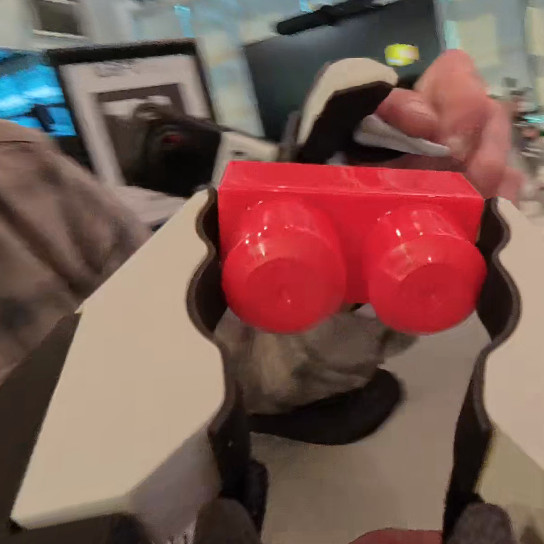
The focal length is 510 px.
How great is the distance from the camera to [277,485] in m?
0.451

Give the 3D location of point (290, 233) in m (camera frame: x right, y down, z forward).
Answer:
(0.005, -0.008, 0.104)

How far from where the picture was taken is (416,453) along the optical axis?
43.6 centimetres

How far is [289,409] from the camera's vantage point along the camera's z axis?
1.619ft

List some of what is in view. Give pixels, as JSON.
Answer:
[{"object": "red two-stud brick", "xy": [349, 250]}]

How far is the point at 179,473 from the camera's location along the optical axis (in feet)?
0.230

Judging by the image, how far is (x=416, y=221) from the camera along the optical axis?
11.0 cm

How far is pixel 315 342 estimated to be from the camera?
0.403m

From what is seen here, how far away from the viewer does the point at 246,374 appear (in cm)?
47.5

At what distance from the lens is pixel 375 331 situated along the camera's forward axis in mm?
388
